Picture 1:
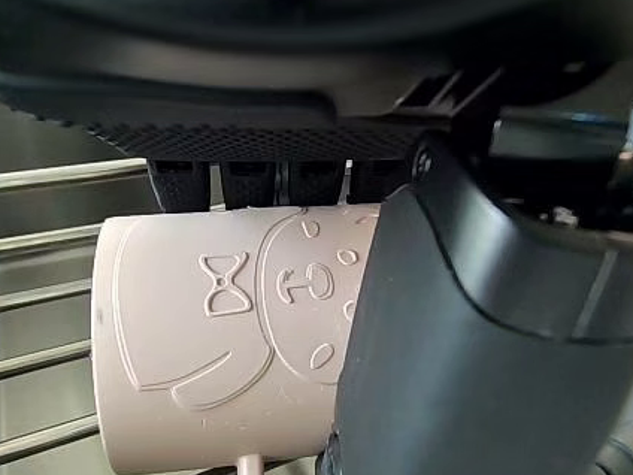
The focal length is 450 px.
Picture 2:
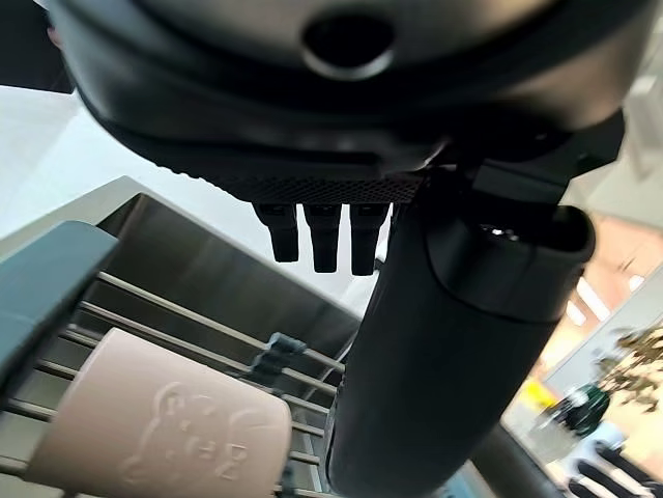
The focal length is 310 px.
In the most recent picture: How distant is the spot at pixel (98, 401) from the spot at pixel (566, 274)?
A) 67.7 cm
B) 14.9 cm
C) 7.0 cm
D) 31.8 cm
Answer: B)
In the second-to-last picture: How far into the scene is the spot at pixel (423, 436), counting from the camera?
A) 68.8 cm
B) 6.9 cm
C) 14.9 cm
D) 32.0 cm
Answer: B)
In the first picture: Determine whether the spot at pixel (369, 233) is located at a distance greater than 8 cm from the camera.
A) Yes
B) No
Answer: A)
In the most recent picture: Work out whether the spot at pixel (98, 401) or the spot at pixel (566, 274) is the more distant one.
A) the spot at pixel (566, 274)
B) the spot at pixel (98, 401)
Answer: B)
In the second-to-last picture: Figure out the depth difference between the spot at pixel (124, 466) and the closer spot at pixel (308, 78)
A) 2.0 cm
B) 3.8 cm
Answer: B)
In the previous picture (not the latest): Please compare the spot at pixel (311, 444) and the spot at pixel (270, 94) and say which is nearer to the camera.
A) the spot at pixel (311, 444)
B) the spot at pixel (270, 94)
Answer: B)
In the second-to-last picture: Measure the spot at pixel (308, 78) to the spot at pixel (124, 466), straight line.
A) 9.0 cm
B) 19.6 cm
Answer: A)
